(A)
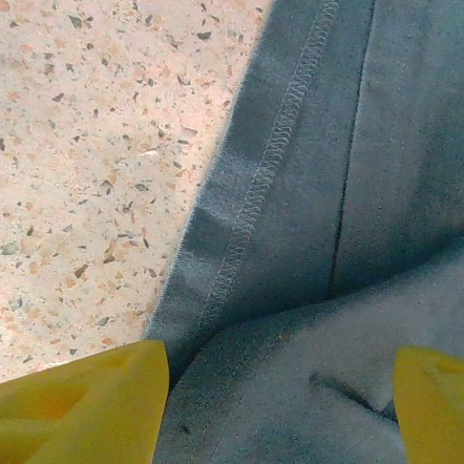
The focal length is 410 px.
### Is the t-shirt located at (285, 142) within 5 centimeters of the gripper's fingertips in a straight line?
No

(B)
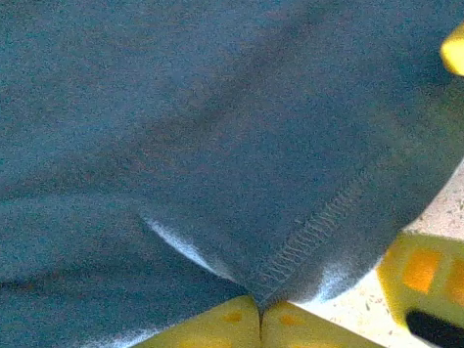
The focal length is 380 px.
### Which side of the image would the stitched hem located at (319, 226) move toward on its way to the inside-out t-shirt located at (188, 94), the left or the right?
Left

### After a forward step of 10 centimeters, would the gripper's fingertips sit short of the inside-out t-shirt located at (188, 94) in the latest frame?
No

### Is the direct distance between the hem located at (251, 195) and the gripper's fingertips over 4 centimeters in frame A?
Yes

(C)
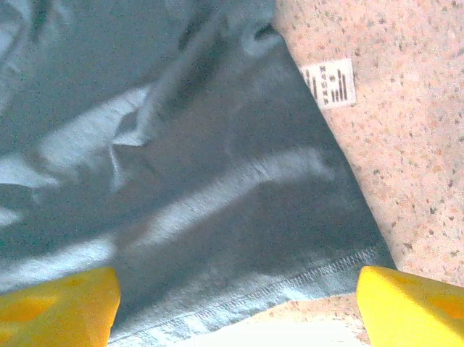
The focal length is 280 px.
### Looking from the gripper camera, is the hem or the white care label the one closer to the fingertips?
The hem

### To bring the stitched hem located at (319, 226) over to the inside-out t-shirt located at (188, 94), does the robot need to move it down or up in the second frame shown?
Up

